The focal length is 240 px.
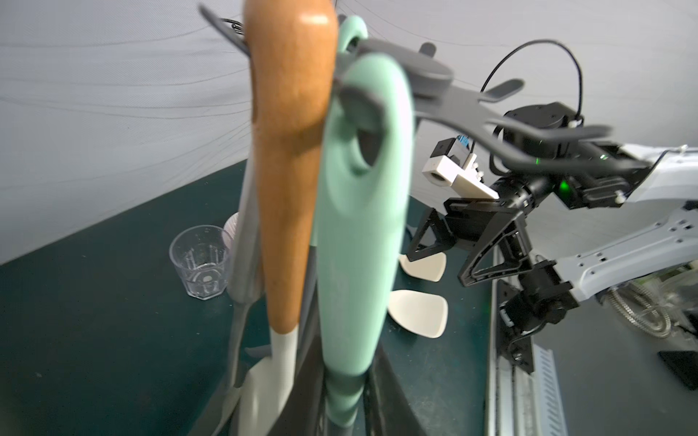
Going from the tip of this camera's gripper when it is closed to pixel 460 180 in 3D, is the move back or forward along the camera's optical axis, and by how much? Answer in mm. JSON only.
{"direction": "forward", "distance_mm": 186}

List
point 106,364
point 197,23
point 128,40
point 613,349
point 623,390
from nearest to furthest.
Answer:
point 106,364
point 128,40
point 197,23
point 623,390
point 613,349

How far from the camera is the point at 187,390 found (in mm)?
314

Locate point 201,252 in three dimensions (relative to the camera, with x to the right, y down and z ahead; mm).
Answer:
(-233, 64, 398)

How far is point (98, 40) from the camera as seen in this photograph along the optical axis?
13.56 inches

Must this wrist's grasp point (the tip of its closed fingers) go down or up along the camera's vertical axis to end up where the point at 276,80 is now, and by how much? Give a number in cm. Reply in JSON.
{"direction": "up", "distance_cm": 7.6}

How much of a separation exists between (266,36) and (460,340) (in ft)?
1.83

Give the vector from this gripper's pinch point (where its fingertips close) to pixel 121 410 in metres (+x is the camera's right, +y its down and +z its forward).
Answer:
(-0.261, 0.169, 0.190)

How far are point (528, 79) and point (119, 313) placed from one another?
35.40 inches

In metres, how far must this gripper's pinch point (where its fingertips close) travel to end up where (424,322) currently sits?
0.40

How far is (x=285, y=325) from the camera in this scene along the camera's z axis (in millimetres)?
114

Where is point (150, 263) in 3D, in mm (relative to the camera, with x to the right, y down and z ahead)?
(-329, 84, 415)

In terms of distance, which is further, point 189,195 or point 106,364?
point 189,195

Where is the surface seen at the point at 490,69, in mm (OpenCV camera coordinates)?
(358, -325, 600)

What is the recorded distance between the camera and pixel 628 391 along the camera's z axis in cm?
49.2

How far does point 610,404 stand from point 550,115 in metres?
0.55

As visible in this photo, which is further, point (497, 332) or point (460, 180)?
point (497, 332)

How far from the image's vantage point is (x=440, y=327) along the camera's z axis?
42.4cm

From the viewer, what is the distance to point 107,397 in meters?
0.29

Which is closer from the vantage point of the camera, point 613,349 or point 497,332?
point 497,332

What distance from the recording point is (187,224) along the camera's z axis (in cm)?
48.8

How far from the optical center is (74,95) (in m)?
0.35

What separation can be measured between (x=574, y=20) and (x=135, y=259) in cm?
94.0

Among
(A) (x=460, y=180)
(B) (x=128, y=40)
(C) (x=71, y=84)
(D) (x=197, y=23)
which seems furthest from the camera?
(D) (x=197, y=23)

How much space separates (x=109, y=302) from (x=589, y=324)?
98.1cm

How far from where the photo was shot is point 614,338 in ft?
1.93

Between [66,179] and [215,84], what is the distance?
0.991 ft
